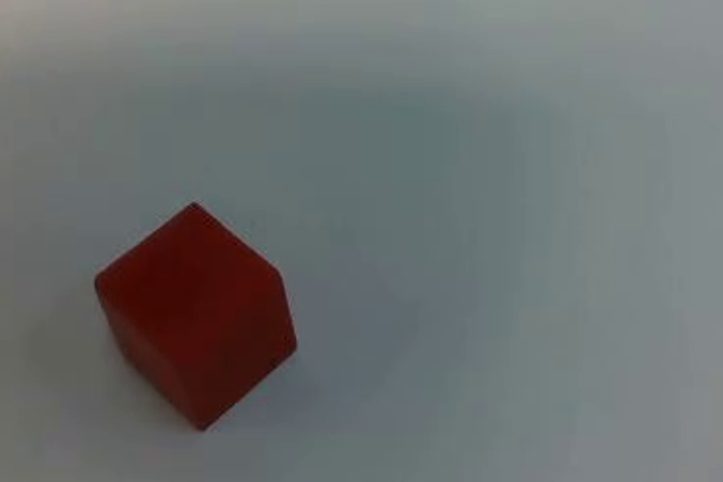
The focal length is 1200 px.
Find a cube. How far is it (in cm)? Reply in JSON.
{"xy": [198, 315], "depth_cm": 41.0}
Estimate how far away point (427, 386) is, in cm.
44.3
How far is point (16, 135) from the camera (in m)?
0.544
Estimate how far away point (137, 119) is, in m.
0.544
